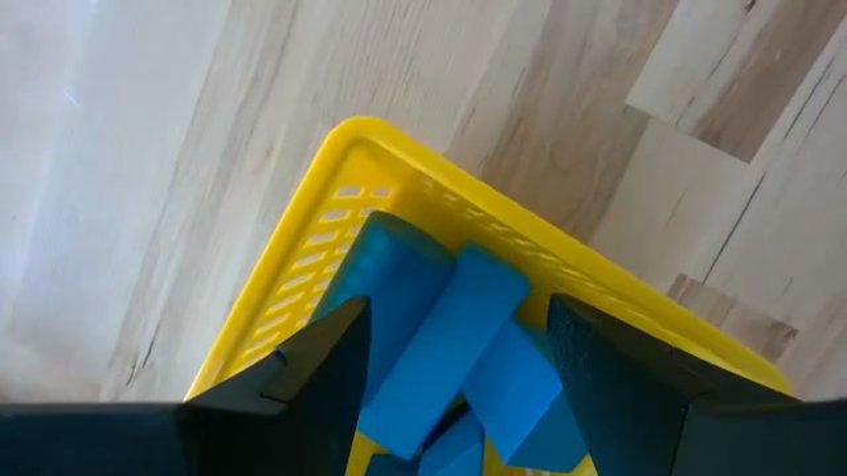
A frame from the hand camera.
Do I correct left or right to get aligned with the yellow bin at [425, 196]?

I'd say left.

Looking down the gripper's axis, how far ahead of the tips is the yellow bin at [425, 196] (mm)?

About 44mm along the axis.

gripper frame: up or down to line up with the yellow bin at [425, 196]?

Shift up.

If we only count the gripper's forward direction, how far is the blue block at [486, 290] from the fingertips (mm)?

Close to 18mm.

